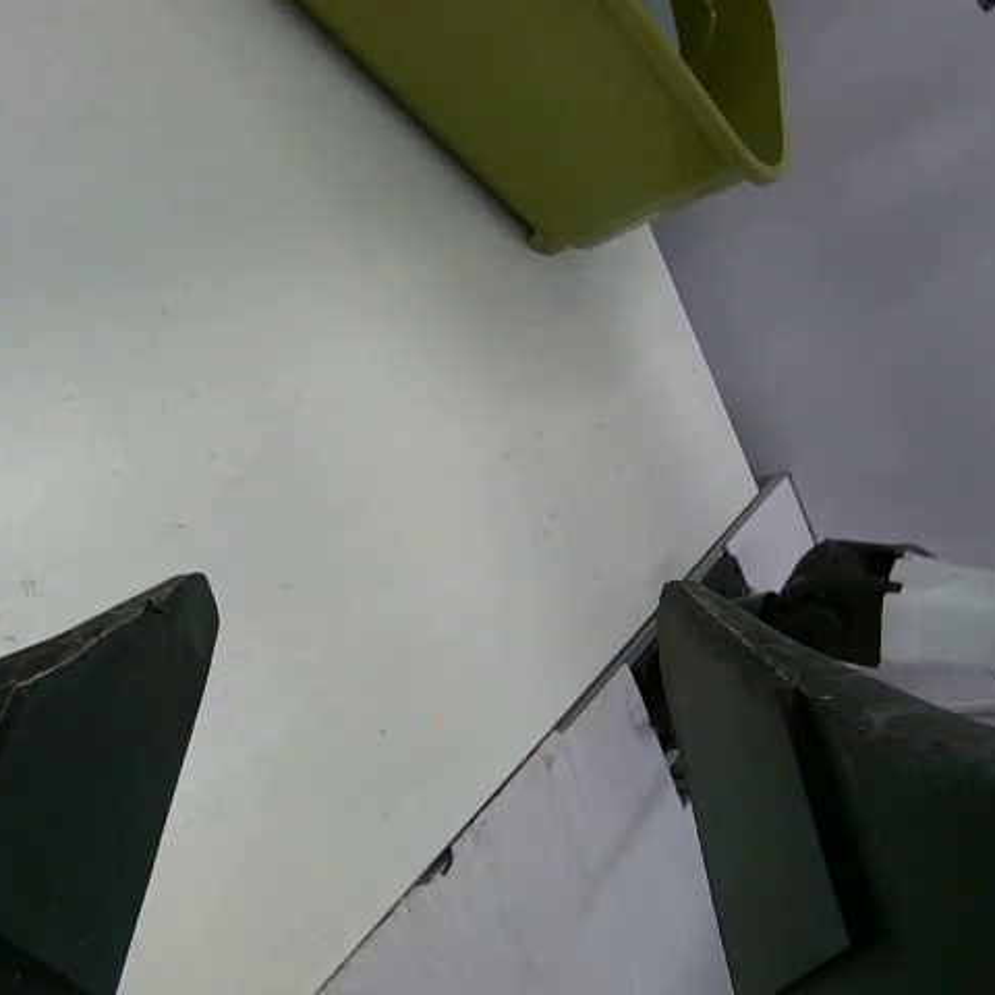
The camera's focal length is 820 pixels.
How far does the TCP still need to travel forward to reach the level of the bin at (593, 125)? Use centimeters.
40 cm
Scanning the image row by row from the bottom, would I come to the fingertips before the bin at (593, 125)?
yes
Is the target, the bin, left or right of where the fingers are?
right
